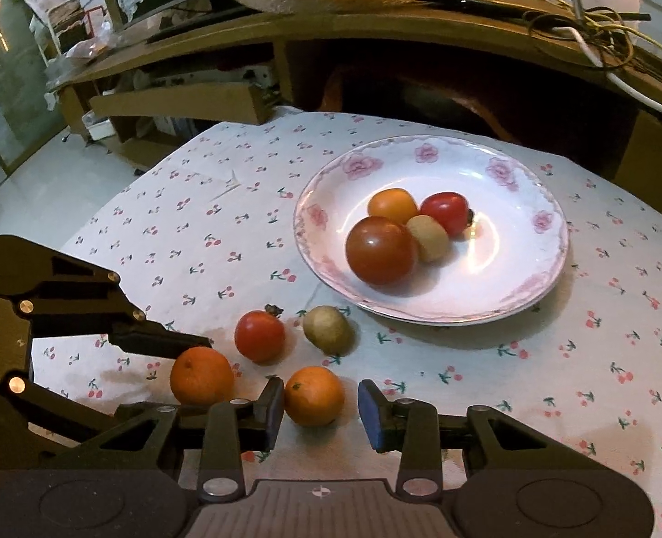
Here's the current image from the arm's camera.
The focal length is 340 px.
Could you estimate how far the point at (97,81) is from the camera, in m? 0.671 m
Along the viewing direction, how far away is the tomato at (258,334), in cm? 18.4 cm
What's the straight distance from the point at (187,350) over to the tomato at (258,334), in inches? 1.6 in
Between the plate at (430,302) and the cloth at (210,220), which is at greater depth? the cloth
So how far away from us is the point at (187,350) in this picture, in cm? 17.0 cm
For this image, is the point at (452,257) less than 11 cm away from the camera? no
